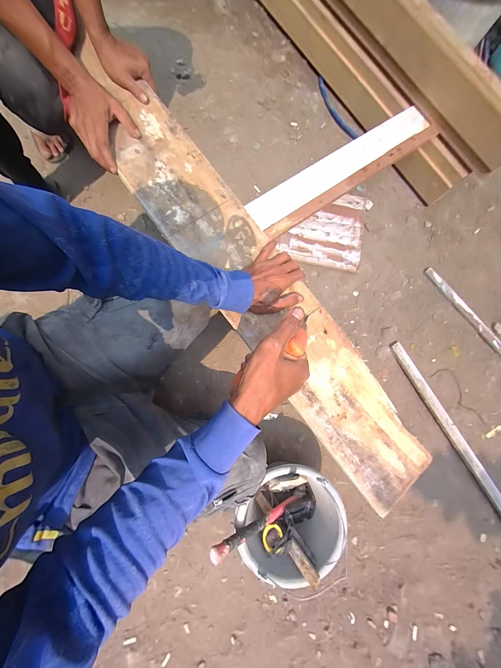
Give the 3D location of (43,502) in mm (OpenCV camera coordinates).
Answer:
(-315, 256, 359)

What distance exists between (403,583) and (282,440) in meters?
0.50

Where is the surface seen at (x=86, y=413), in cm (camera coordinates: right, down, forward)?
(-27.9, 13.5, 40.1)

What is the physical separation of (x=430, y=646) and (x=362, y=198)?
51.15 inches

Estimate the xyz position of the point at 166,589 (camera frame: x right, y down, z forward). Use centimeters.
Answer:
(-22.8, 69.7, 64.3)

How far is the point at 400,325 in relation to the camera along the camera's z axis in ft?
2.54

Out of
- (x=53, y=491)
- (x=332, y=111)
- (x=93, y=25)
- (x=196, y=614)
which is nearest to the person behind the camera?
(x=53, y=491)

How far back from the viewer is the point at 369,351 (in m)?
0.76

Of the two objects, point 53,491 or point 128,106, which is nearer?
point 53,491

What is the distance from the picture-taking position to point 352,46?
0.79 meters

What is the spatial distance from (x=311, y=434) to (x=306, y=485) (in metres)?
0.14

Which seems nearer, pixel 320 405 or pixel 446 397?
pixel 320 405

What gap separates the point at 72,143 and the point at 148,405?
34.02 inches

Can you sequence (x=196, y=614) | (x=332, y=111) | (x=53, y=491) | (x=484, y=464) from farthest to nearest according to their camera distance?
(x=332, y=111), (x=484, y=464), (x=196, y=614), (x=53, y=491)

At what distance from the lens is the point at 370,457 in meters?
0.45

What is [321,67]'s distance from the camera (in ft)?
2.93

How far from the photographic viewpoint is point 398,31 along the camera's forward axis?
0.62 metres

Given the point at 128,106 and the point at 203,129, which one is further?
the point at 203,129

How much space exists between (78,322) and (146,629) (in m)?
0.82

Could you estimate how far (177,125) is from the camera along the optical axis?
49.7 centimetres

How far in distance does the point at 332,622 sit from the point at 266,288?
0.91 metres

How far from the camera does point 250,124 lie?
818 millimetres

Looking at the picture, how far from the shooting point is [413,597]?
64.8cm
